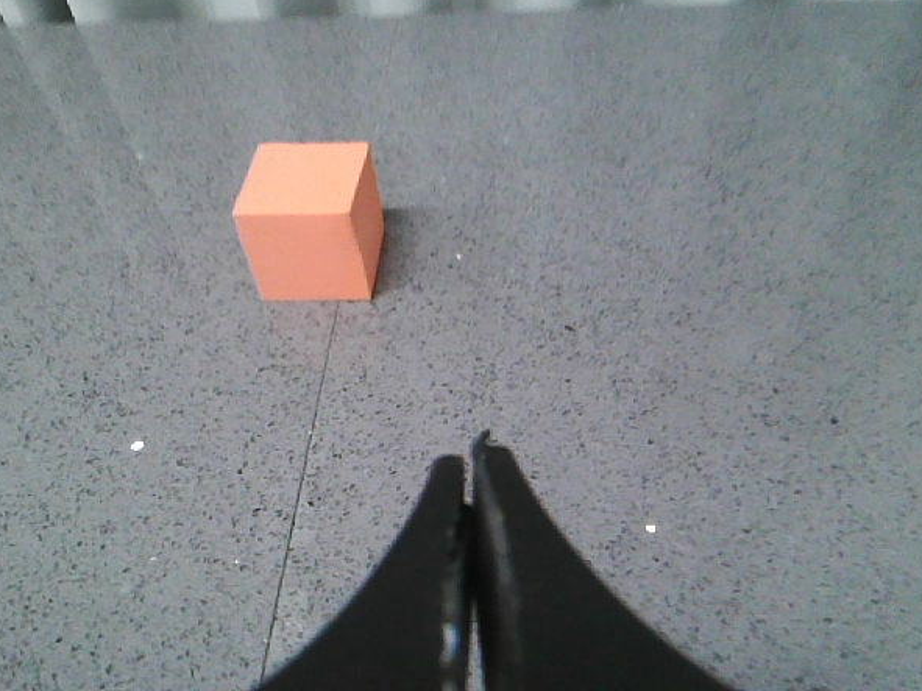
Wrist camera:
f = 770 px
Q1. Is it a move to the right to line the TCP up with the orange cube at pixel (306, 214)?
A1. no

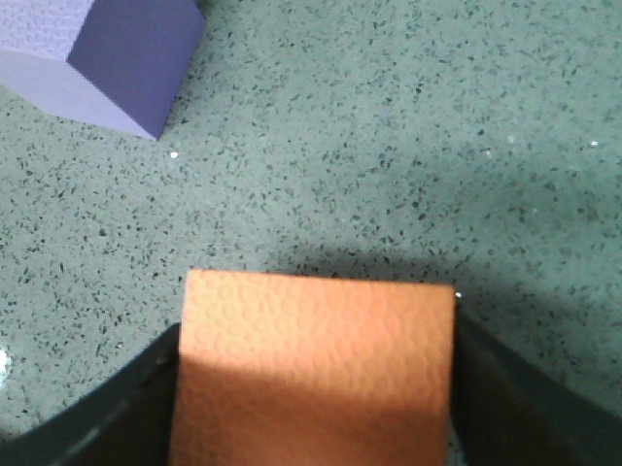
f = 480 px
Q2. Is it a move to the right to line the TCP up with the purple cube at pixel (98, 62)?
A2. no

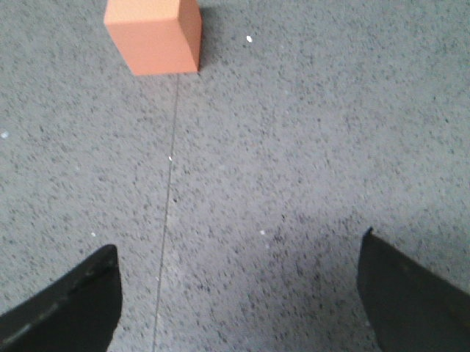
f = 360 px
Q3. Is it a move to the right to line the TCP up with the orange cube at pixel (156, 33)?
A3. no

